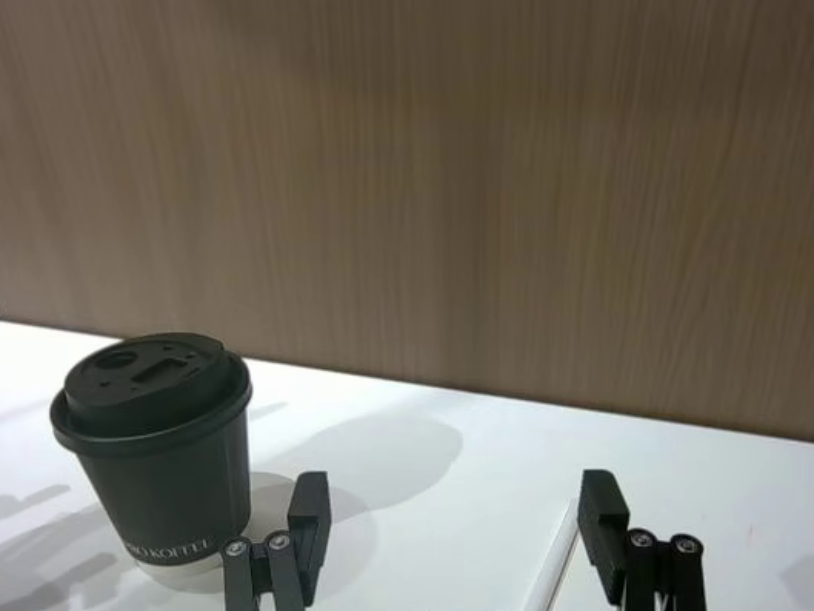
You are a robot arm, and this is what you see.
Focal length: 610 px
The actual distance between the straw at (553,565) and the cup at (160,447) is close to 0.201m.
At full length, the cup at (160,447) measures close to 0.113m.
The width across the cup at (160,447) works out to 0.080m.
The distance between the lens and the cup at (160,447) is 0.255m.
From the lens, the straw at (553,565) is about 0.313m away.
